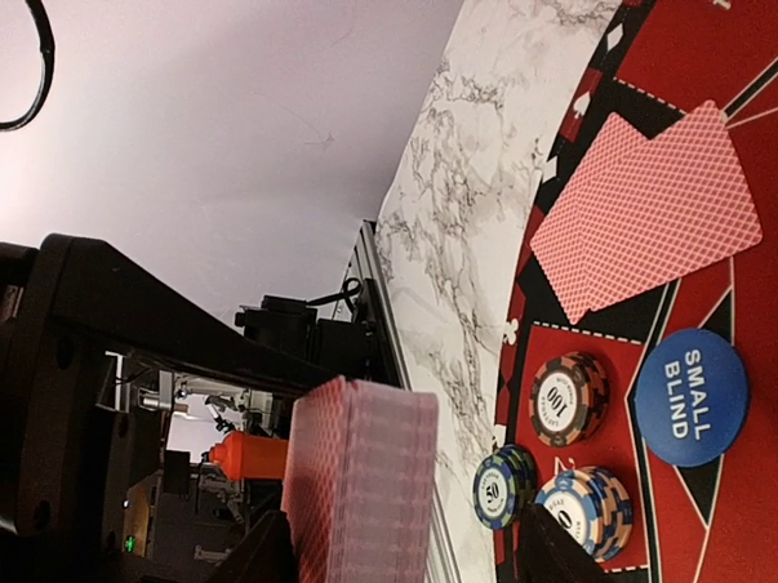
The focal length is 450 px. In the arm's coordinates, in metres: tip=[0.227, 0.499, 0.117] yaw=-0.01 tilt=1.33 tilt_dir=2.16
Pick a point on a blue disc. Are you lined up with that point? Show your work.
Blue disc: at (692, 387)
Where the gripper would land if lowered vertically: (670, 498)
Gap right in the picture ≈ 0.020 m
Gap up in the picture ≈ 0.037 m
Picture right, in the arm's axes = (cos(yaw), sin(yaw)) = (cos(-0.01), sin(-0.01)) = (1.000, -0.010)
Picture up, in the arm's axes = (-sin(yaw), cos(yaw)) = (0.010, 1.000)
Move = gap right × picture right + gap up × picture up = 0.020 × (1.000, -0.010) + 0.037 × (0.010, 1.000) = (0.020, 0.037) m
Target = tip + move = (0.227, 0.499) + (0.020, 0.037) = (0.247, 0.536) m
Length of the move = √(0.020² + 0.037²) = 0.042 m
Lined up (within 0.02 m)? 0.042 ≥ 0.02, so no
